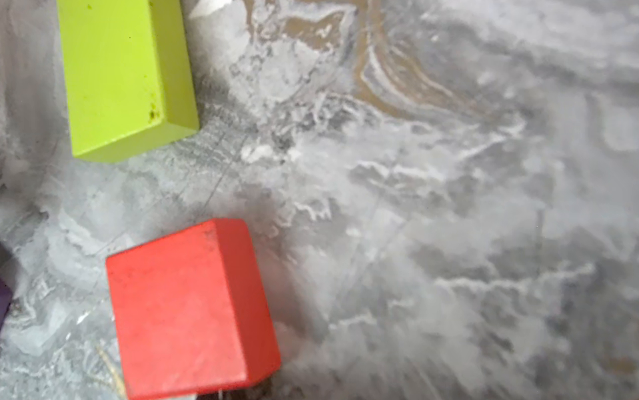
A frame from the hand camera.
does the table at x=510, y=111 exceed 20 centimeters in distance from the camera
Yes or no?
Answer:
No.
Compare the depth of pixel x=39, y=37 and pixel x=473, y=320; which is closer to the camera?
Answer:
Pixel x=473, y=320.
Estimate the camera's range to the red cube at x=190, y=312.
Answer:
Approx. 8.5 centimeters.
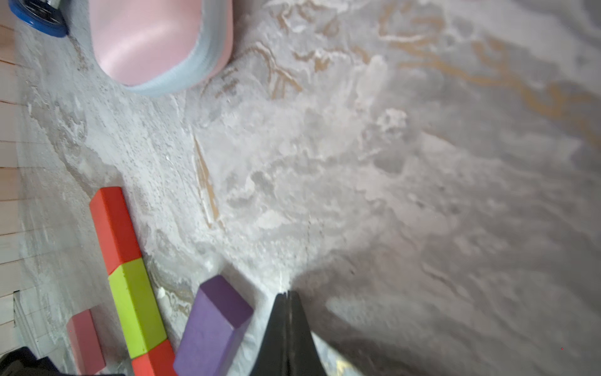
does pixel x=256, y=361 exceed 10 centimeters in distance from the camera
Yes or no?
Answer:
No.
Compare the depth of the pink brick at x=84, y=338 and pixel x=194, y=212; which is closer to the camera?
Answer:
Pixel x=194, y=212.
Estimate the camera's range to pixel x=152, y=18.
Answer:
Approx. 8.1 centimeters.
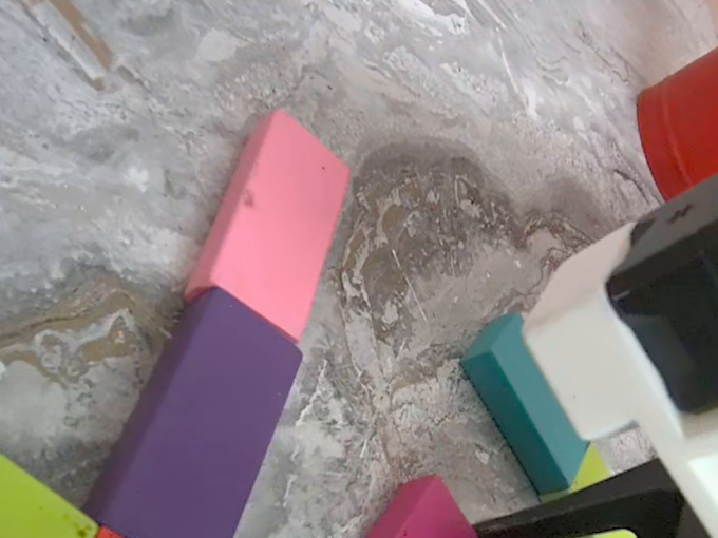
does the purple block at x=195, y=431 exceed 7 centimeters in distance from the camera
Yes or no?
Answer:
Yes.
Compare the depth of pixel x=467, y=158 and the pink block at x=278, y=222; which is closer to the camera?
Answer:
The pink block at x=278, y=222.
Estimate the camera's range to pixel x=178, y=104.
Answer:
Approx. 21.2 centimeters.
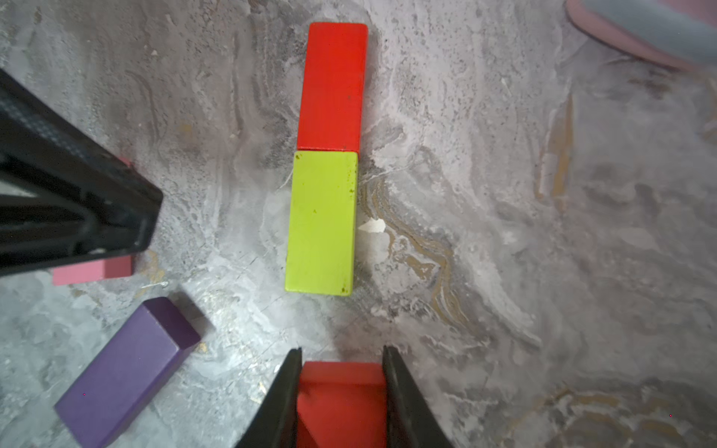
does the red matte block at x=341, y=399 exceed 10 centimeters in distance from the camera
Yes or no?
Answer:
No.
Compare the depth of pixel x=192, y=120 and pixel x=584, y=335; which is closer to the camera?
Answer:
Pixel x=584, y=335.
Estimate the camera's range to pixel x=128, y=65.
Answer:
Approx. 14.9 centimeters.
